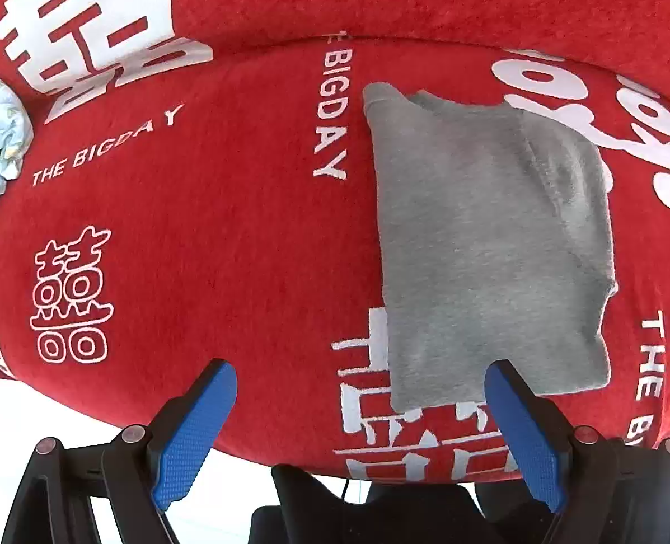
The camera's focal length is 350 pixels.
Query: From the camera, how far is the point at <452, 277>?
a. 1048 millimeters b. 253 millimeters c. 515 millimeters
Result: b
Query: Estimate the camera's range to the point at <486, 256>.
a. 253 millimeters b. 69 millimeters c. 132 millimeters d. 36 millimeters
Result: a
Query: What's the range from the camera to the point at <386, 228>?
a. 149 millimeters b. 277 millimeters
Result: b
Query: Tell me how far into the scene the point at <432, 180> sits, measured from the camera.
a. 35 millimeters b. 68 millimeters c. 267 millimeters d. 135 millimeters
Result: c
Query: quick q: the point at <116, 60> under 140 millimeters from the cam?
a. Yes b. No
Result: b
